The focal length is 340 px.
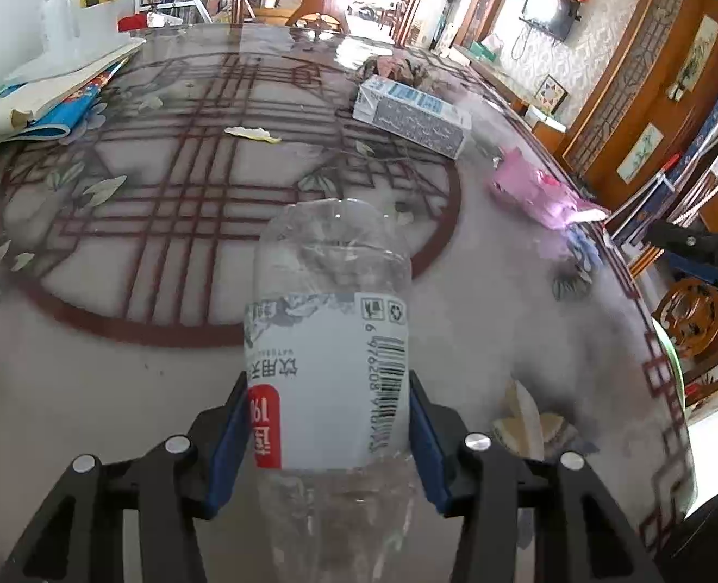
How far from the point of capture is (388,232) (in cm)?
11.5

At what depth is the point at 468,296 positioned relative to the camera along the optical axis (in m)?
0.203

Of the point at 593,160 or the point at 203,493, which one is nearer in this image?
the point at 203,493

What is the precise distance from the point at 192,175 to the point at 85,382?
0.152 metres

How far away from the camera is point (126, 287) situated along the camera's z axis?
0.470ft

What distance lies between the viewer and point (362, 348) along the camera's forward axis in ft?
0.304

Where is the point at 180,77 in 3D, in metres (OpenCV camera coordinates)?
(-0.199, -0.249, 0.286)

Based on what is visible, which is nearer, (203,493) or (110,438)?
(203,493)

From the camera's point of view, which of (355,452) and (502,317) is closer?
(355,452)

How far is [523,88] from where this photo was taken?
2492mm

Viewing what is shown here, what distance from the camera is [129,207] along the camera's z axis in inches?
6.74

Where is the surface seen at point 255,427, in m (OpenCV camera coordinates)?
(-0.030, 0.040, 0.088)

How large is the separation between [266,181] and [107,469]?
0.646 ft

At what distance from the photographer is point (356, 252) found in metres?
0.105

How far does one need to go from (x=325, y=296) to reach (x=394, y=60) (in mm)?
328

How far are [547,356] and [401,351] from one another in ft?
0.491

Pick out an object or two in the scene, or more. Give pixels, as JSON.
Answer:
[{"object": "crushed clear plastic bottle", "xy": [329, 367]}]

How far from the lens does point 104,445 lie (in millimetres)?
100
